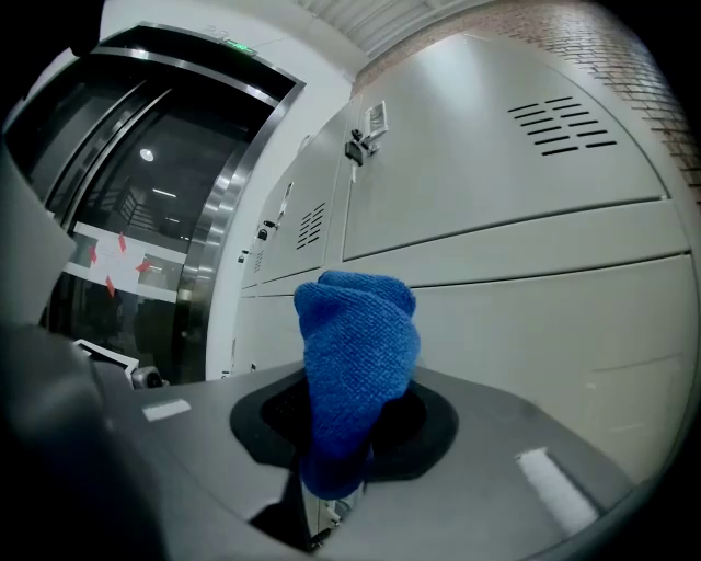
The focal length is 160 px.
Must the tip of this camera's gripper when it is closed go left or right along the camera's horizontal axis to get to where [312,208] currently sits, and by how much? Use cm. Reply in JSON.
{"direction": "left", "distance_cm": 5.4}

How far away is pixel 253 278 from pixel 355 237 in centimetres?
40.8

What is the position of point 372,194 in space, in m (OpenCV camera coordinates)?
(0.022, -0.083, 0.155)

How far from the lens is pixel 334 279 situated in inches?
3.55

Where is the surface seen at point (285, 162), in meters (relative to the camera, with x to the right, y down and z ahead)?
(-0.369, -0.649, 0.790)

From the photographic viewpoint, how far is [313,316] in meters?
0.077

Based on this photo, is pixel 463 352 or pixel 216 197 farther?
pixel 216 197

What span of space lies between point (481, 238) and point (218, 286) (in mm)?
761

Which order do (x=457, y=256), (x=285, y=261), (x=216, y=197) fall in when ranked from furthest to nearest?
(x=216, y=197) → (x=285, y=261) → (x=457, y=256)

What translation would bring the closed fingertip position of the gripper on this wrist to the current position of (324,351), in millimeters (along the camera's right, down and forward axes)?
(-3, -24, -45)

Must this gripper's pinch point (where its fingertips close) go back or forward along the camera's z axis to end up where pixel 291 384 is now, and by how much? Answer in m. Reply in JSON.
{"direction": "back", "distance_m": 0.042}

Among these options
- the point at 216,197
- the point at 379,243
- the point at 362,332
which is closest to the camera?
the point at 362,332

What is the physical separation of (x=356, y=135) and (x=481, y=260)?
175 mm

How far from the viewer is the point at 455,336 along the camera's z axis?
8.0 centimetres

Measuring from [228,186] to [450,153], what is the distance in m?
0.872

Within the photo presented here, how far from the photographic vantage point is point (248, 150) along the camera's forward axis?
26.07 inches

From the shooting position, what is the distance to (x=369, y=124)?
7.67 inches

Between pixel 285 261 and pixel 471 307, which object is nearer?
pixel 471 307

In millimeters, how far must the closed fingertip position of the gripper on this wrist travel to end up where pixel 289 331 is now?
132

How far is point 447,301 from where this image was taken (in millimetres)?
87

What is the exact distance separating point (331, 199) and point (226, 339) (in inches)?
26.19

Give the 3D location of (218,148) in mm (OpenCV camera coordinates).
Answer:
(-873, -853, 747)

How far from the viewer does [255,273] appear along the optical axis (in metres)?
0.438

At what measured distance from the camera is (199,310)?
1.609 ft

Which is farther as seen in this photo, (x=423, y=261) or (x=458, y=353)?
(x=423, y=261)

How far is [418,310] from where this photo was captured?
0.099 metres

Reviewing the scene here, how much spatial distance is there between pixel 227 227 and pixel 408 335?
2.597 ft
